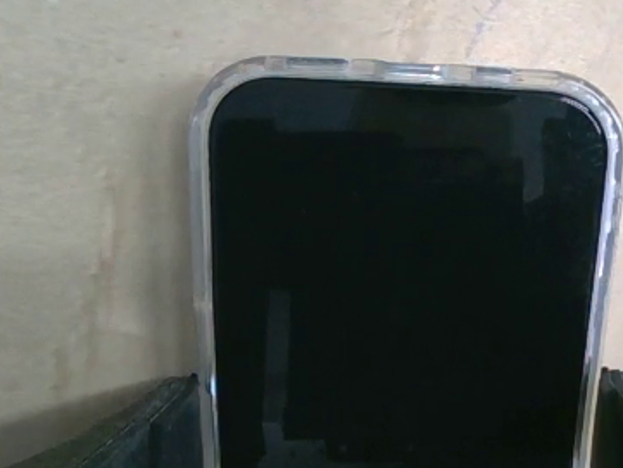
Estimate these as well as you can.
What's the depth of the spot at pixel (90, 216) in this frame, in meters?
about 0.138 meters

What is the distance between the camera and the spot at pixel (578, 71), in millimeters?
about 203 millimeters

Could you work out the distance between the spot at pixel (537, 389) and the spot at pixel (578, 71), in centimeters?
about 10.8 centimeters

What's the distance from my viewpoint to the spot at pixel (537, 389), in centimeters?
about 13.4 centimeters

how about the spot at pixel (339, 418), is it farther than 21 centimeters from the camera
no

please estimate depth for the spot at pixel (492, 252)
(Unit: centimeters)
about 12.9 centimeters

